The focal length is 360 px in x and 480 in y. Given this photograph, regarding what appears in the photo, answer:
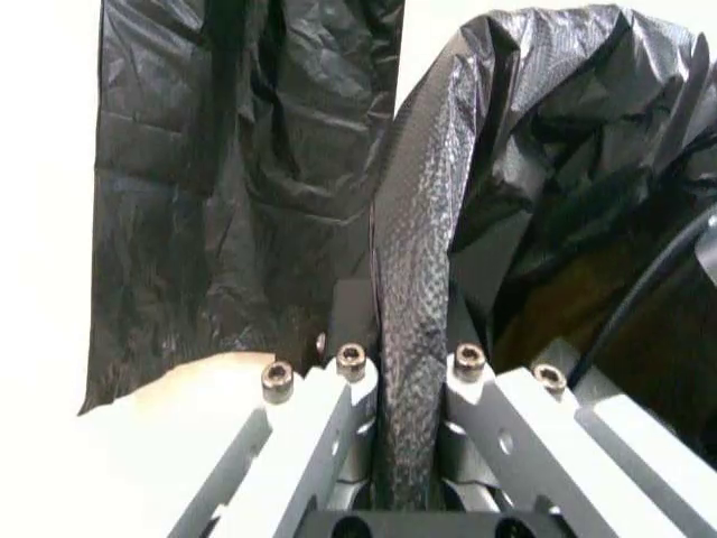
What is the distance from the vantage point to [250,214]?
39.2cm

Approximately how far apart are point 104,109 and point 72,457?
0.258 m

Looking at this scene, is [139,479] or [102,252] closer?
[102,252]

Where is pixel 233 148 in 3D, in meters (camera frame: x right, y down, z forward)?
(-0.127, -0.094, 0.374)

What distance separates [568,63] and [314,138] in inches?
11.36

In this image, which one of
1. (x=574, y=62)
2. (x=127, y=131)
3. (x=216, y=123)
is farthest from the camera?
(x=216, y=123)

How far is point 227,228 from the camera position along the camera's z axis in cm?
37.9

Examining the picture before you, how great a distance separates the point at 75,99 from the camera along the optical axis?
1.024 feet

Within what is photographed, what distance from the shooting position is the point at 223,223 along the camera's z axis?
0.374 m

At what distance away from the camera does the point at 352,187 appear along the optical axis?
40.4 centimetres

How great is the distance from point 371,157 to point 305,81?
0.092 meters

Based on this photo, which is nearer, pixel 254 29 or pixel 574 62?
pixel 574 62

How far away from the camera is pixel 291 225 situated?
398 millimetres

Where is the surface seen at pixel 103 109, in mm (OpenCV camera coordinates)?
(-173, -82, 246)

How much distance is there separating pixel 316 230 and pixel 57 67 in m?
0.249

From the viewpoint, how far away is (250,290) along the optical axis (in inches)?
15.59

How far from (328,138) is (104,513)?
369mm

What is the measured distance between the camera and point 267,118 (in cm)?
38.0

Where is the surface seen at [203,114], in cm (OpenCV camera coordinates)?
(-13.0, -9.9, 30.7)

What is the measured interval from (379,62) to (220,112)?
0.169 metres

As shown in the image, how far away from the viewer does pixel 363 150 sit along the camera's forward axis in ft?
1.316

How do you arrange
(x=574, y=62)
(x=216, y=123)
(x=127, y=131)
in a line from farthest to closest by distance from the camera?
(x=216, y=123) > (x=127, y=131) > (x=574, y=62)

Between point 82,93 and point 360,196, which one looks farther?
point 360,196
